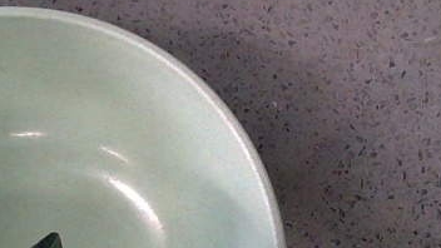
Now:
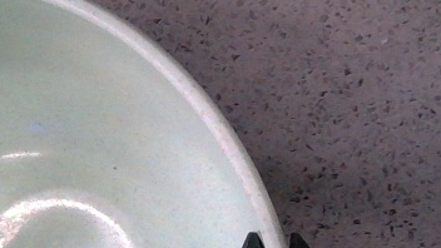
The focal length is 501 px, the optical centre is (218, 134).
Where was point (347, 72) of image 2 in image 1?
[392, 64]
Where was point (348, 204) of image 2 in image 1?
[384, 181]
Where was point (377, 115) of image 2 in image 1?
[417, 105]
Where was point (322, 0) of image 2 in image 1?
out of view
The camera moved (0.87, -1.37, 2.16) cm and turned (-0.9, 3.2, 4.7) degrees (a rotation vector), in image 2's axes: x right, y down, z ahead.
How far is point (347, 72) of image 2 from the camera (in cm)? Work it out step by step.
In image 1: (392, 64)
Lens distortion: small
With the camera's turn undone = (392, 64) rotated by (0.9, -3.2, -4.7) degrees = (355, 45)
Shift in y = 45 - 72 = -27 px
Pixels from centre = 45 - 134 = -89 px
Depth = (focal length * move down - pixels from centre * move ahead) / shift = (501 * (-1.37) - (-89) * 2.16) / (-27) = (-686.37 - (-192.24)) / (-27) = -494.13 / (-27) = 18.3 cm
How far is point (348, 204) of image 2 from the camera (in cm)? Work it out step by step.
In image 1: (384, 181)
Lens distortion: small
With the camera's turn undone = (384, 181) rotated by (0.9, -3.2, -4.7) degrees = (356, 160)
Shift in y = 160 - 204 = -44 px
Pixels from centre = 160 - 134 = 26 px
Depth = (focal length * move down - pixels from centre * move ahead) / shift = (501 * (-1.37) - 26 * 2.16) / (-44) = (-686.37 - 56.16) / (-44) = -742.53 / (-44) = 16.9 cm
